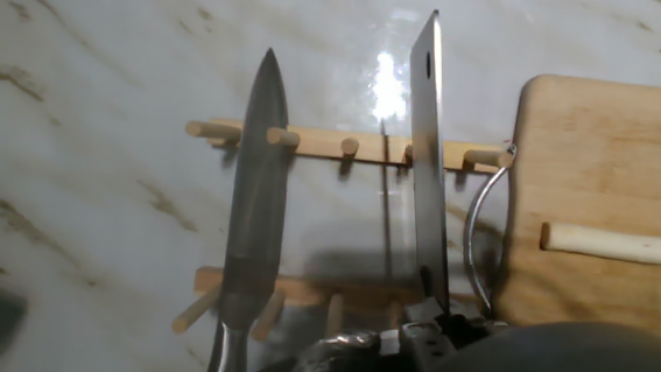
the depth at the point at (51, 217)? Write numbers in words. sixteen inches
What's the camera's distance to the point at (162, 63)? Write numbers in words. sixteen inches
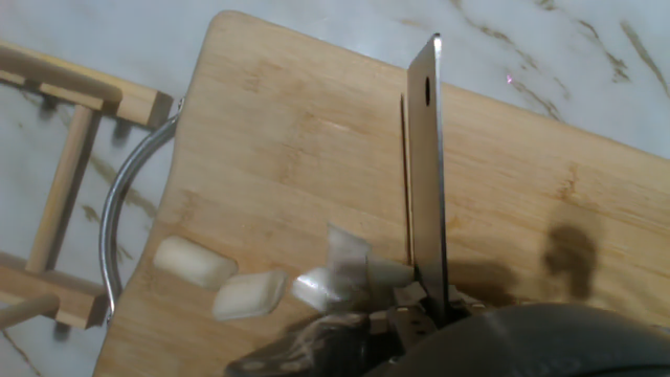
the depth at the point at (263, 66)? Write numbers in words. ten inches
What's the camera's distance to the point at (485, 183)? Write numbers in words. ten inches
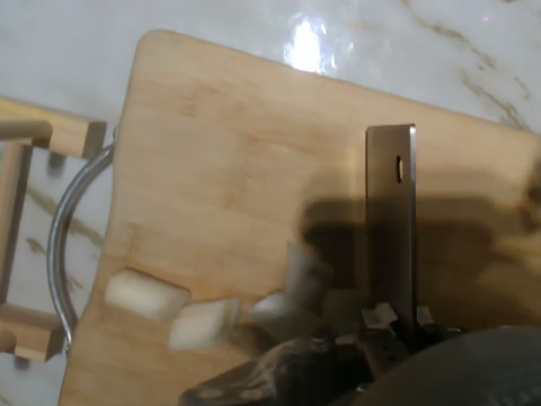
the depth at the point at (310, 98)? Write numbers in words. ten inches
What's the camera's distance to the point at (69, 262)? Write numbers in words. eleven inches
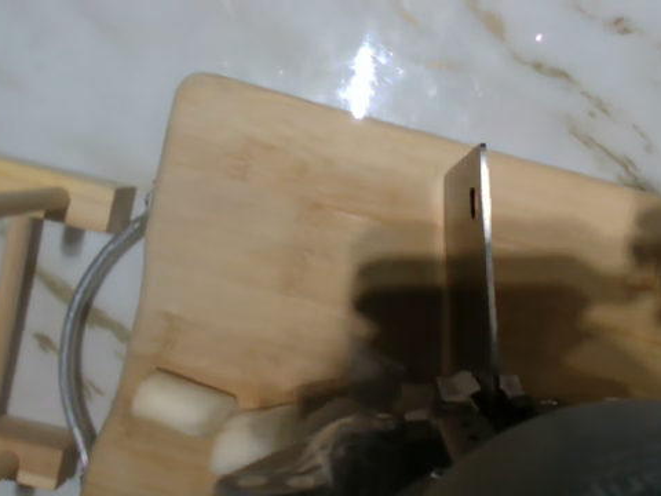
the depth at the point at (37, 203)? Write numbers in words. nine inches
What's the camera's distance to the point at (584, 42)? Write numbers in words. ten inches
